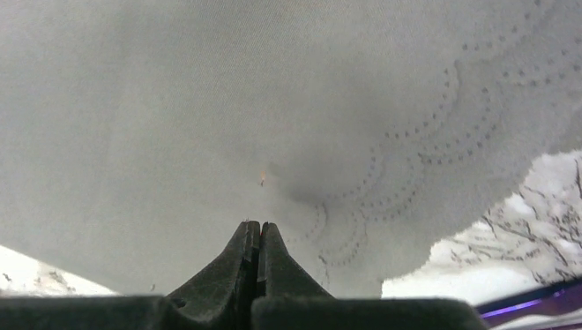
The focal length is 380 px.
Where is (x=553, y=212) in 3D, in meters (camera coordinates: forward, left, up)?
(0.159, -0.107, -0.020)

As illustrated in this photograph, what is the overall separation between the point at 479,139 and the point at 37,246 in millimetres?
225

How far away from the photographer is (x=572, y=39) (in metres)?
0.115

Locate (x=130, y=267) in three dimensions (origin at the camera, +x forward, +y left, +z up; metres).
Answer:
(0.208, 0.090, -0.058)

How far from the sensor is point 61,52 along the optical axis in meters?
0.138

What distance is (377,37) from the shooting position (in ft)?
0.398

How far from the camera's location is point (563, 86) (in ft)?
0.410

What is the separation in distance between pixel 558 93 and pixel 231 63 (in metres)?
0.108

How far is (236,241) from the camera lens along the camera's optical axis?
0.116 meters

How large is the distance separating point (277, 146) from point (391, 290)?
0.364 ft

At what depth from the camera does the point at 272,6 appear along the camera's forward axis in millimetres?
121

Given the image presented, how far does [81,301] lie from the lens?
0.033 metres

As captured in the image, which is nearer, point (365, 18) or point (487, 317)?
point (365, 18)

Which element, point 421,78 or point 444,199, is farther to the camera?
point 444,199

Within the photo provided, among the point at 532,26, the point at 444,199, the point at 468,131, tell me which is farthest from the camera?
the point at 444,199

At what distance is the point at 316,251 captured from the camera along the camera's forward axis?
185 millimetres

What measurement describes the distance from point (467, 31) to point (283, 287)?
93mm

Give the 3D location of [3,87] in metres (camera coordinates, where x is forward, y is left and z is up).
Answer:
(0.149, 0.116, 0.031)

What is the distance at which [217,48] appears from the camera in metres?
0.132

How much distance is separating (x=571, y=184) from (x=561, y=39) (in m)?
0.064

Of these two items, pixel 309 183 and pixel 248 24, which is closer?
pixel 248 24

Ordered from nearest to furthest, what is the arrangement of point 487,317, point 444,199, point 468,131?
1. point 468,131
2. point 444,199
3. point 487,317
